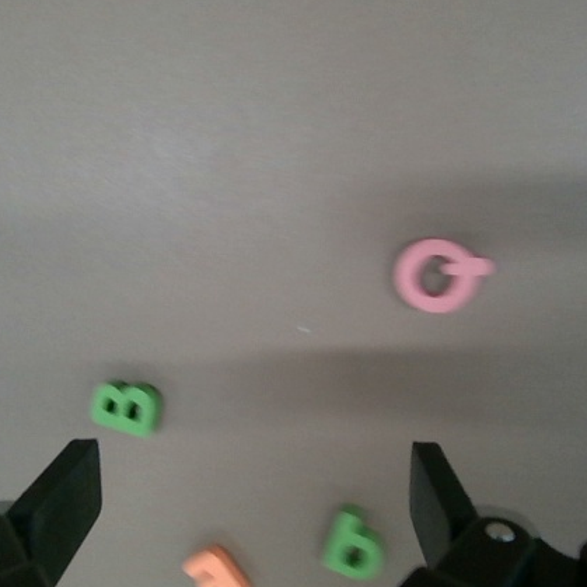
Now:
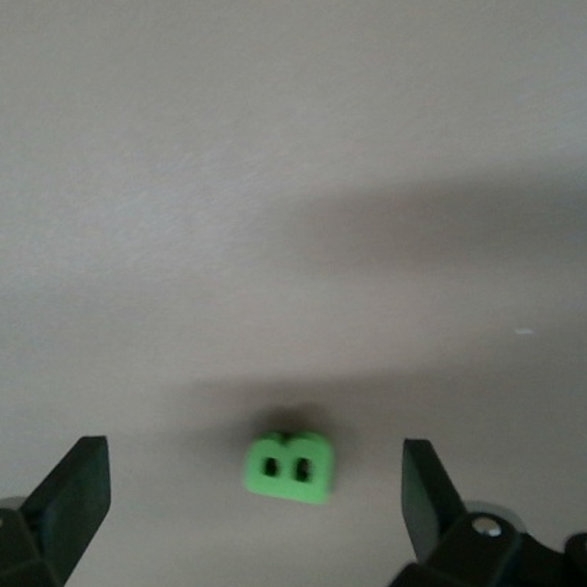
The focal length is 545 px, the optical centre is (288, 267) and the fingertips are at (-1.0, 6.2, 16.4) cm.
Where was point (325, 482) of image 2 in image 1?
[149, 423]
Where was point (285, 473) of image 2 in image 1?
[120, 412]
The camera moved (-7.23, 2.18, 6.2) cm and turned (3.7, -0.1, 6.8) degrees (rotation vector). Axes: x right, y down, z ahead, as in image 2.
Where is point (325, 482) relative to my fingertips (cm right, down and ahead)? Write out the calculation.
In image 1: (149, 423)
Lens distortion: small
Without the rotation = (149, 423) rotated by (-3.7, 0.1, -6.8) degrees = (169, 477)
Parallax in x = 169 - 325 = -156 px
Pixels from centre = 169 - 288 = -119 px
Depth = (focal length · move right - pixels from centre · move ahead) / parallax = (545 · (-7.23) - (-119) · 6.2) / (-156) = (-3940.35 - (-737.8)) / (-156) = -3202.55 / (-156) = 20.5 cm
Right of the camera = (x - centre x) · depth / focal length = (325 - 288) · 20.5 / 545 = 1.4 cm
Down from the camera = (y - centre y) · depth / focal length = (482 - 267) · 20.5 / 545 = 8.1 cm
From the fingertips = (right, down, depth) - fingertips = (1.4, 8.1, 20.5) - (-1.0, 6.2, 16.4) = (2.4, 1.9, 4.1) cm
Between the fingers? no
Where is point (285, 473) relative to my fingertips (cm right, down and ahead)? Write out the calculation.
In image 1: (120, 412)
Lens distortion: small
Without the rotation = (120, 412) rotated by (-3.7, 0.1, -6.8) degrees = (138, 470)
Parallax in x = 138 - 285 = -147 px
Pixels from centre = 138 - 288 = -150 px
Depth = (focal length · move right - pixels from centre · move ahead) / parallax = (545 · (-7.23) - (-150) · 6.2) / (-147) = (-3940.35 - (-930)) / (-147) = -3010.35 / (-147) = 20.5 cm
Right of the camera = (x - centre x) · depth / focal length = (285 - 288) · 20.5 / 545 = -0.1 cm
Down from the camera = (y - centre y) · depth / focal length = (473 - 267) · 20.5 / 545 = 7.7 cm
From the fingertips = (right, down, depth) - fingertips = (-0.1, 7.7, 20.5) - (-1.0, 6.2, 16.4) = (0.9, 1.5, 4.1) cm
Between the fingers? no
